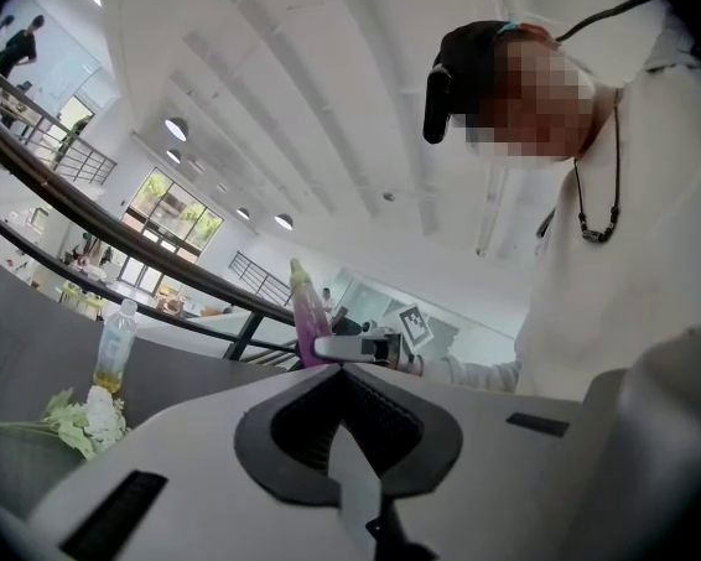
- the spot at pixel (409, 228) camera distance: 4.33 m
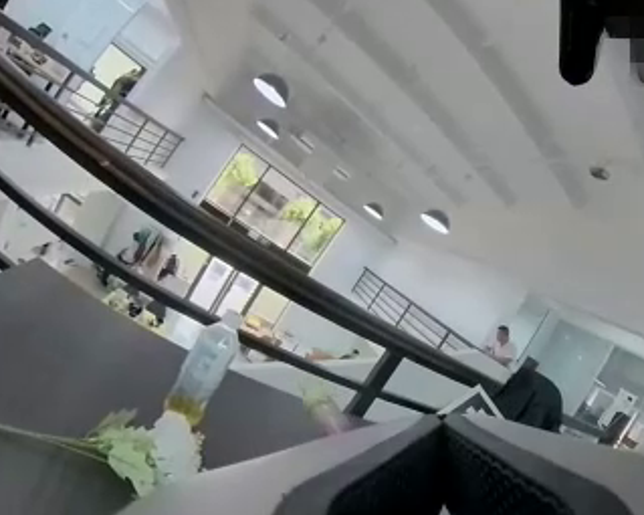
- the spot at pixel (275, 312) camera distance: 7.92 m
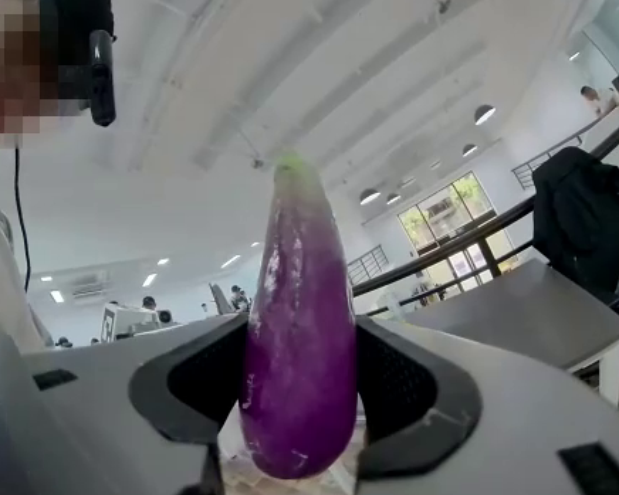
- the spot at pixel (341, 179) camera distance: 5.94 m
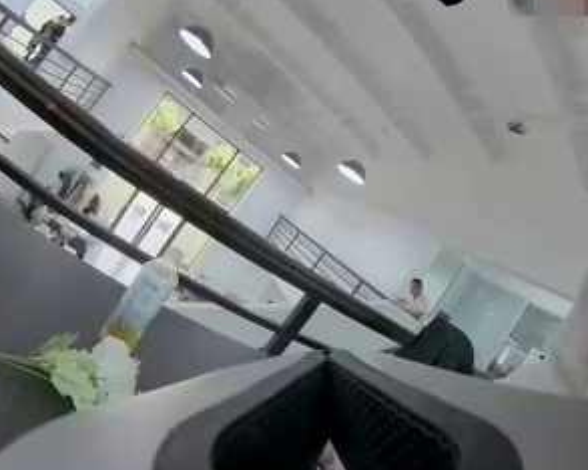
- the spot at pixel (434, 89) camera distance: 3.53 m
